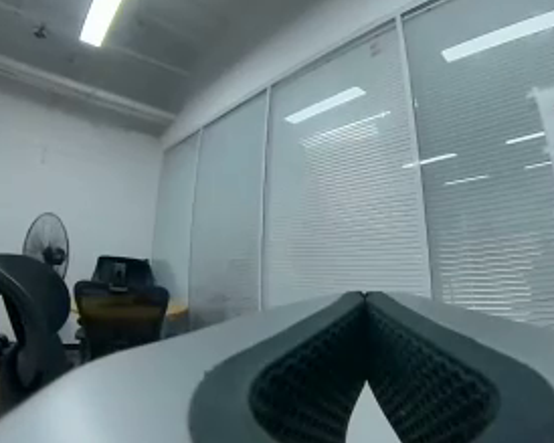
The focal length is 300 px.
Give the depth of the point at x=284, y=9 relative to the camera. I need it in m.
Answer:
approximately 2.051 metres
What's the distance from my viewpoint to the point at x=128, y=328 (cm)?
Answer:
approximately 171.9 centimetres
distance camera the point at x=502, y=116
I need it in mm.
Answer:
approximately 857 millimetres
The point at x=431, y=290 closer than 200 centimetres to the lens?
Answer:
yes
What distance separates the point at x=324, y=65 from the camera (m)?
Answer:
approximately 1.644 metres
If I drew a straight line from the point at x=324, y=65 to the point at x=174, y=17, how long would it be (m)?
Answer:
approximately 2.222 metres
